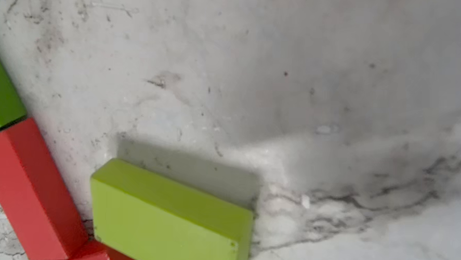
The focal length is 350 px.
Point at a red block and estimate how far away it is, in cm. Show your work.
Location: (14, 154)
Edges: (1, 130), (63, 259)
Span in the image = √((63 − 1)² + (259 − 130)²) = 143 px
True span ≈ 6.0 cm
Distance = focal length × true span ÷ span in the image = 350 × 6.0 ÷ 143 = 14.7 cm
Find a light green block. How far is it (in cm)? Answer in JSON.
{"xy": [180, 230], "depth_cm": 11.6}
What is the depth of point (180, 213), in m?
0.12
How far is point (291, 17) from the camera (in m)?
0.10
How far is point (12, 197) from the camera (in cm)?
15.7
